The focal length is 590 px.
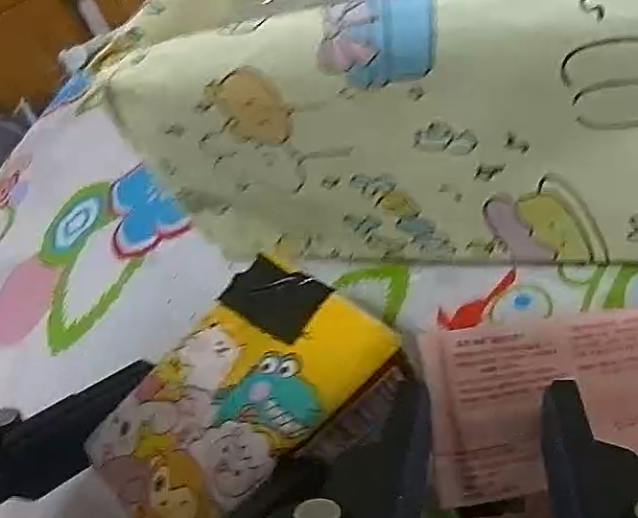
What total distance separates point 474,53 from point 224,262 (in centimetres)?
14.8

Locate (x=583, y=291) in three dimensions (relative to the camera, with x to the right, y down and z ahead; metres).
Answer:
(0.081, 0.010, 0.169)

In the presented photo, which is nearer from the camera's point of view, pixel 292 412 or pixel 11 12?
pixel 292 412

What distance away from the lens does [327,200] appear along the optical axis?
0.579 ft

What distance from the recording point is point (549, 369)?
13.3 cm

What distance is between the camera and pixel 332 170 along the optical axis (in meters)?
0.16

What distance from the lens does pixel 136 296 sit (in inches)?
9.86

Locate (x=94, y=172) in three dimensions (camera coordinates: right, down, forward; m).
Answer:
(-0.138, -0.050, 0.337)

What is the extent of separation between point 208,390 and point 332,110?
74 millimetres

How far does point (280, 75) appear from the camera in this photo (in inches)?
5.54

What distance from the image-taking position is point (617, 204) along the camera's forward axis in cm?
14.2

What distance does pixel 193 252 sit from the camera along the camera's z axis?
25.3 centimetres

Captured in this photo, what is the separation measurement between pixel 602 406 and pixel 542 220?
0.06m

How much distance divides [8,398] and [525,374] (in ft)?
0.76

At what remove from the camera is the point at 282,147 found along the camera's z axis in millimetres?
162

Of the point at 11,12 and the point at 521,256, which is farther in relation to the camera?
the point at 11,12

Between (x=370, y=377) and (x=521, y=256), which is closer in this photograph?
(x=370, y=377)

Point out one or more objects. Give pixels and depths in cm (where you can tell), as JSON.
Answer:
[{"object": "fabric bin", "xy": [451, 131], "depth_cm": 14.1}, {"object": "pink tissue pack", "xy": [585, 381]}]
